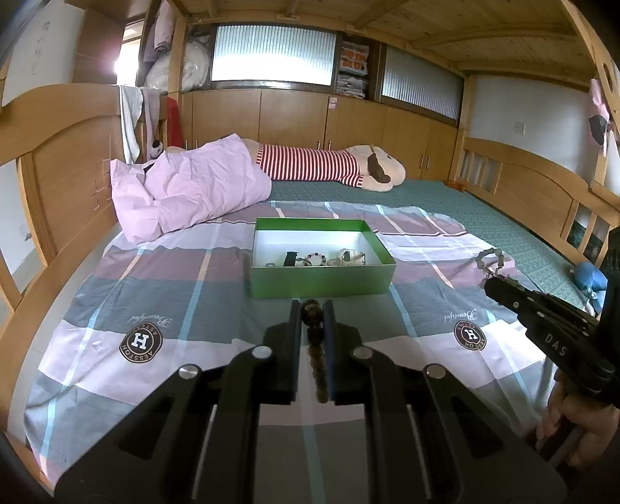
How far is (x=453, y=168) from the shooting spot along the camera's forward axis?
60.44 inches

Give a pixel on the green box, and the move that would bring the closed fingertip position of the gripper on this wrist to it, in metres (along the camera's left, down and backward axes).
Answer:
[322,277], offset (-0.022, 0.022, -0.290)

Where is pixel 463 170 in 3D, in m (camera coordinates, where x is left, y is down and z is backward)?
(-1.177, -0.576, -1.482)

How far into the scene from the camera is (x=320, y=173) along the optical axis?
1.13 m

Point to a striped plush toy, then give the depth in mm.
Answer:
(329, 164), 1131 mm

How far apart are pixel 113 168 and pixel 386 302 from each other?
80.4cm

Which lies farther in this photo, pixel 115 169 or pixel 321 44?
pixel 321 44

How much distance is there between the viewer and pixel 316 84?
117.5 cm

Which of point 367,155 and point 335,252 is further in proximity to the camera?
point 367,155

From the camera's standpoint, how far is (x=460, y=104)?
4.329 feet

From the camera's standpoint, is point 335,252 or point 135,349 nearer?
point 135,349

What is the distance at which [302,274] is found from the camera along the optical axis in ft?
1.35

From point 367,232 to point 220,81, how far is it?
47.34 inches

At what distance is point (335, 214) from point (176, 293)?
569mm

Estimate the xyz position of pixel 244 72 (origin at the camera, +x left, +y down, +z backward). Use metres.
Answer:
(0.370, -0.984, -1.052)

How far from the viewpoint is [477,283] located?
1.678 feet

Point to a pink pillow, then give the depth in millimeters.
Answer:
(186, 186), 622 millimeters

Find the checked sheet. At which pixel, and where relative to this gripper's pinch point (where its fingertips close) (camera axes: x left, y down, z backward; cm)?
(163, 294), offset (28.6, 6.1, -26.4)

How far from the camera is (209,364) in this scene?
292mm

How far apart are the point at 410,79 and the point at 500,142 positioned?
0.73m

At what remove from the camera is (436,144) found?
1.44 meters
